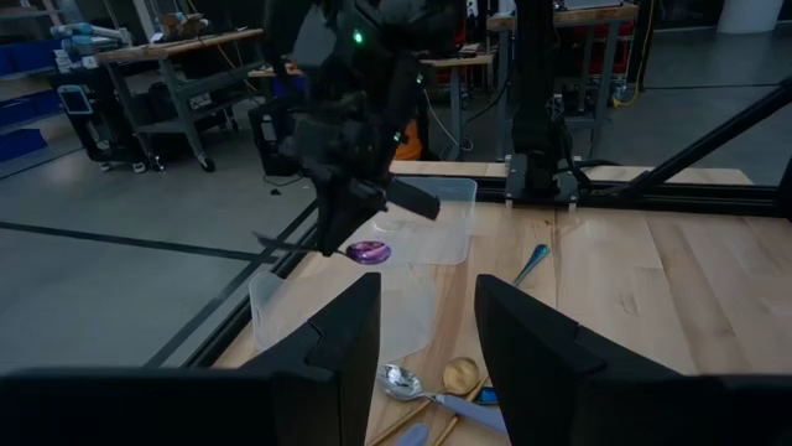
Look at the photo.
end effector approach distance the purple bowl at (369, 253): 13.2 in
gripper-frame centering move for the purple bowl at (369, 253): 1.8 in left; 5.3 in down
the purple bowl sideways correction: 1.8 in left
